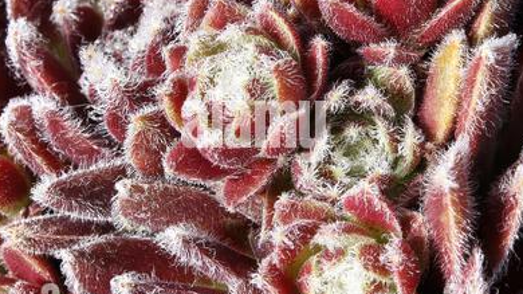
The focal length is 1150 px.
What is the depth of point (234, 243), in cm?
17.9
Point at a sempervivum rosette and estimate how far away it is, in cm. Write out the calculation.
Position in the image: (238, 97)
Edges: (224, 202), (262, 0)
Size in pixels = √((262 - 224)² + (202 - 0)²) = 206 px
Actual size ≈ 3.0 cm
Depth = focal length × actual size / size in pixels = 1150 × 3.0 / 206 = 16.7 cm
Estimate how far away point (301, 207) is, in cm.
16.6
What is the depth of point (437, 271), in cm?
16.1
